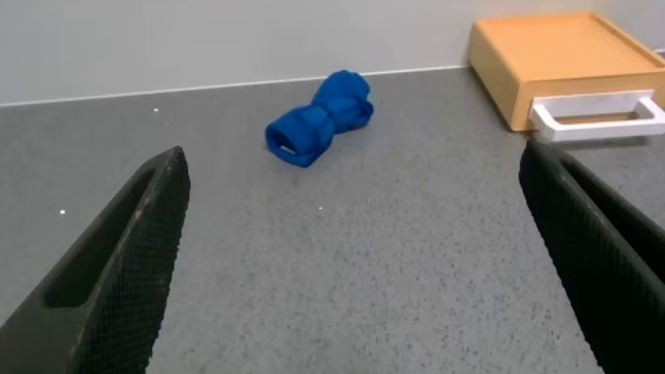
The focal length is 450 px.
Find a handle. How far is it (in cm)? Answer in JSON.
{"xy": [606, 103], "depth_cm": 56.1}
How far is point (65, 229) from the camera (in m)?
0.52
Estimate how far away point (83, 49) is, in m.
0.72
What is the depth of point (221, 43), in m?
0.72
